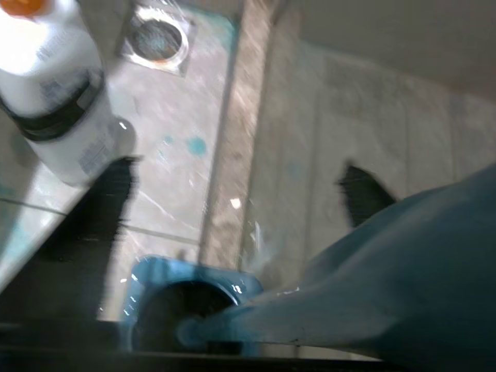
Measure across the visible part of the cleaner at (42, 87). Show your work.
Actual size ≈ 9.1 cm
Edge pixels: (1, 106), (102, 61)
Size in the image = √((102 − 1)² + (106 − 61)²) = 111 px
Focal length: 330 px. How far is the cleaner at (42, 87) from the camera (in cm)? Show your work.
Depth = focal length × actual size / size in the image = 330 × 9.1 / 111 = 27.1 cm
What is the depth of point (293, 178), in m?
0.47
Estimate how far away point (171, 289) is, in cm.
24.8
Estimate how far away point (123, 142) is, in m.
0.46
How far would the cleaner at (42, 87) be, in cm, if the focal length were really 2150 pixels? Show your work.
Depth = focal length × actual size / size in the image = 2150 × 9.1 / 111 = 176.3 cm
